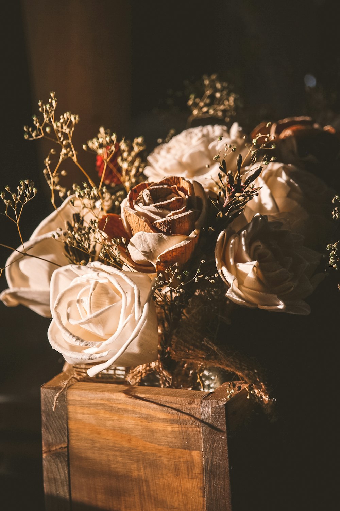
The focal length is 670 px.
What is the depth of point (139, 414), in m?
0.438
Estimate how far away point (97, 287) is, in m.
0.412
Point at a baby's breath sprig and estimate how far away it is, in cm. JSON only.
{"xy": [58, 138], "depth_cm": 52.0}
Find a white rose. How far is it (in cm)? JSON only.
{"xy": [102, 316], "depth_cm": 40.3}
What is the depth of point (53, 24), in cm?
66.3
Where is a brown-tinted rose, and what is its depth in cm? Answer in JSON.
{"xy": [164, 221], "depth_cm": 40.6}
